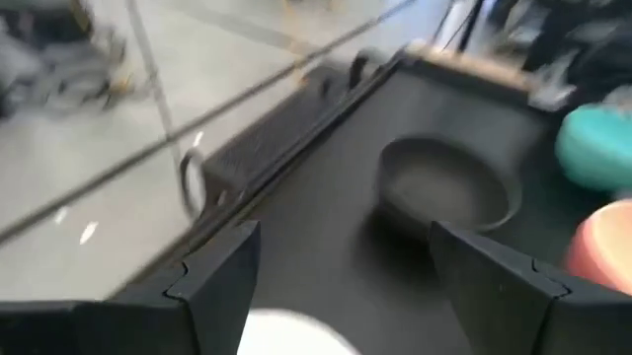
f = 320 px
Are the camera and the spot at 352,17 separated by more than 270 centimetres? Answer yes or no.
yes

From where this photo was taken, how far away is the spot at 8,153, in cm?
166.4 centimetres

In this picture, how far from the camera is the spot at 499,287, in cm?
7.3 centimetres

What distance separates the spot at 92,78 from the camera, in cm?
222.3 centimetres

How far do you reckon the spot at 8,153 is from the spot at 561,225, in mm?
2324 millimetres

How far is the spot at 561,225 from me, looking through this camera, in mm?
411 millimetres

